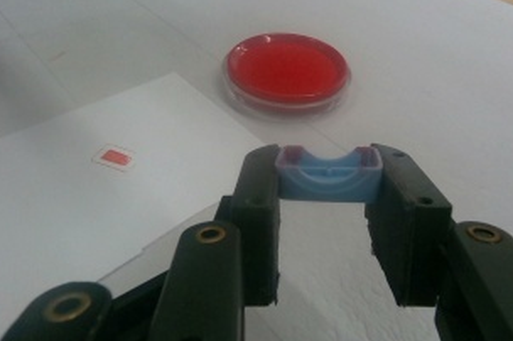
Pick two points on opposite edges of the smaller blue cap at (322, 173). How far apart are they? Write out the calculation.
Physical span ≈ 2.3 cm
Edge pixels: (277, 173), (380, 175)
Apparent span = √((380 − 277)² + (175 − 173)²) = 103 px
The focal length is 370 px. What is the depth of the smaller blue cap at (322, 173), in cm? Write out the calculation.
Depth = focal length × physical span / apparent span = 370 × 2.3 / 103 = 8.3 cm
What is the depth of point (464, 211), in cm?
17.5
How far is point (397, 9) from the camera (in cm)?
33.7
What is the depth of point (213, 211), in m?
0.164
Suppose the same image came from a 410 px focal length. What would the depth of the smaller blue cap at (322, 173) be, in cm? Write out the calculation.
Depth = focal length × physical span / apparent span = 410 × 2.3 / 103 = 9.2 cm
